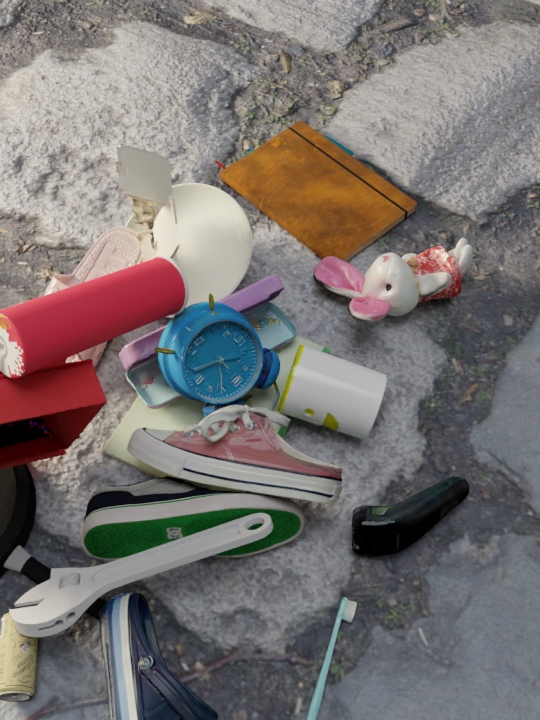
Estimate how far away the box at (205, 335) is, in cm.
110.8
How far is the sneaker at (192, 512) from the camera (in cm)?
98.7
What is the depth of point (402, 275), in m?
1.11
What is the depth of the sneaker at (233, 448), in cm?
98.5
